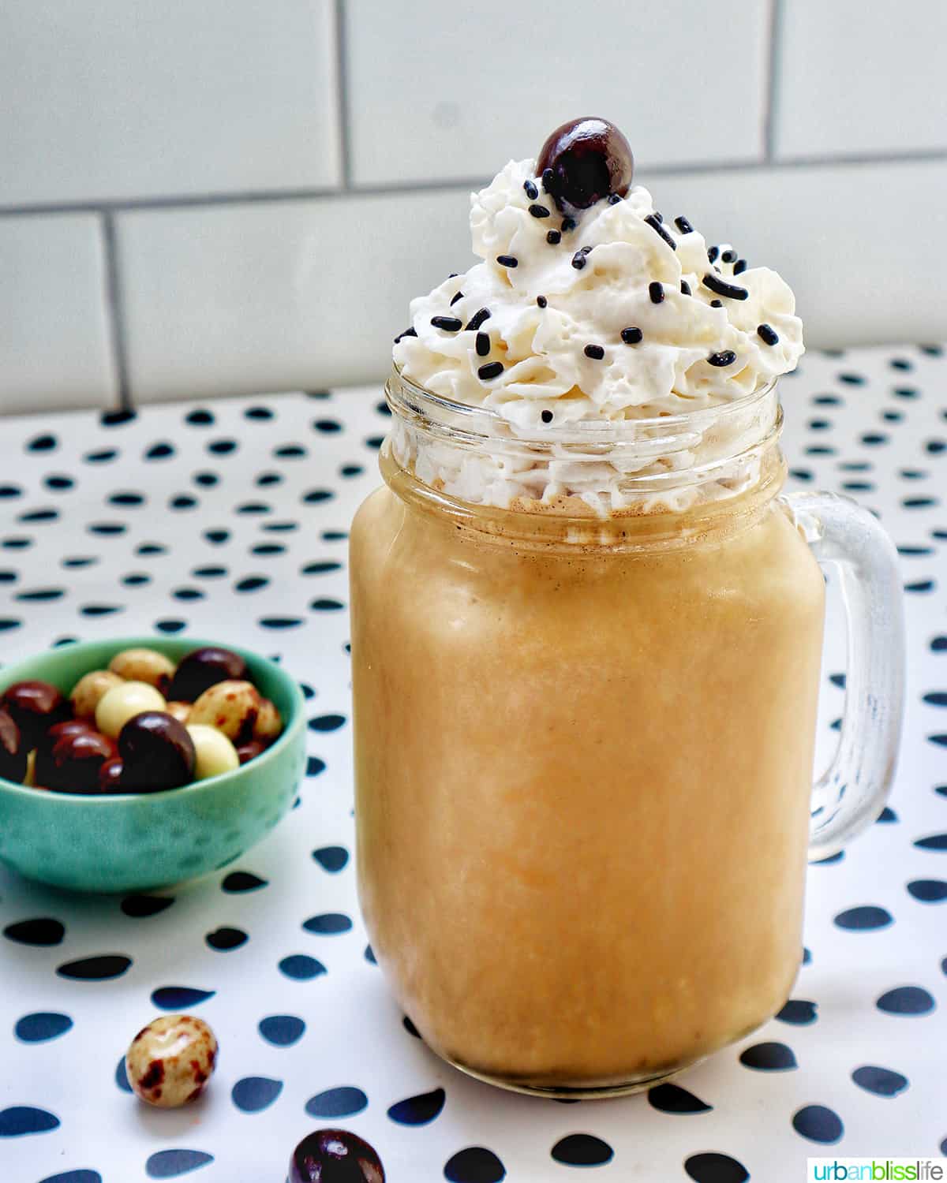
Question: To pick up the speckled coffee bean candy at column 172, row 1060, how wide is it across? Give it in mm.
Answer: 16 mm

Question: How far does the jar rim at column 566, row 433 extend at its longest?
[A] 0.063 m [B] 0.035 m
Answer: A

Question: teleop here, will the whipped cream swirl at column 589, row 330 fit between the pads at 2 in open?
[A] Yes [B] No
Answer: B

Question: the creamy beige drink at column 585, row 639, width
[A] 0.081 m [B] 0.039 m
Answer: A

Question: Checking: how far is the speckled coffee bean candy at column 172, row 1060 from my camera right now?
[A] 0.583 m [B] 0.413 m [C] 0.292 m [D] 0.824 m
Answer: B

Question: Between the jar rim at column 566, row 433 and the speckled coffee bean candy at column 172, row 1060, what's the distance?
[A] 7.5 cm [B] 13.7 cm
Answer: B

